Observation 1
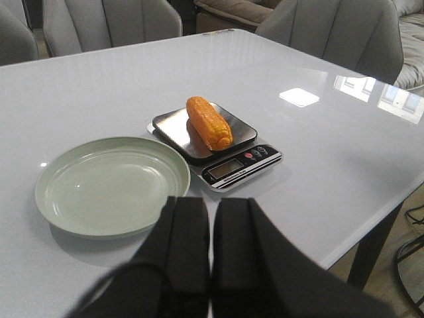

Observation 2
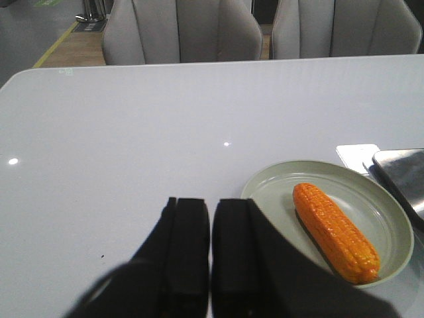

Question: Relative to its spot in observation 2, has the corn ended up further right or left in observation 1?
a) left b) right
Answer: a

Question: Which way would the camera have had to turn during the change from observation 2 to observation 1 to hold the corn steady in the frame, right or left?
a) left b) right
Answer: a

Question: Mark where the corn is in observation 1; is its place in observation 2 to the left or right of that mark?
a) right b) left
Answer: a

